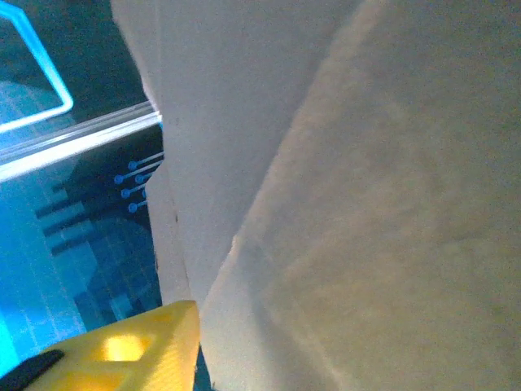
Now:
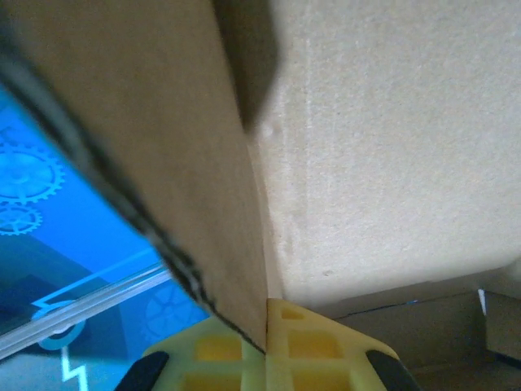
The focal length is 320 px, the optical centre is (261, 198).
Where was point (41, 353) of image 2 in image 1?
out of view
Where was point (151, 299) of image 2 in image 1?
out of view
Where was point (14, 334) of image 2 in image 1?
out of view
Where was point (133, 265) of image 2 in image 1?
out of view
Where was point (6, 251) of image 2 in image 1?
out of view
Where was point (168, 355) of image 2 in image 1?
on the gripper
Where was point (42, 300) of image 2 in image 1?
out of view
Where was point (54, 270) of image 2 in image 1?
out of view
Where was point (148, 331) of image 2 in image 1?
out of view
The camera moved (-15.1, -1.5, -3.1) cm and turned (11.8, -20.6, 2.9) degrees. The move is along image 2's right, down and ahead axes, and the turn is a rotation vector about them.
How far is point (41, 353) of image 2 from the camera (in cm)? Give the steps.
In image 1: out of view, so can't triangulate
Depth: about 73.7 cm
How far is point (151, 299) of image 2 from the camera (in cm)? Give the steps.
In image 1: out of view, so can't triangulate
Depth: about 77.4 cm
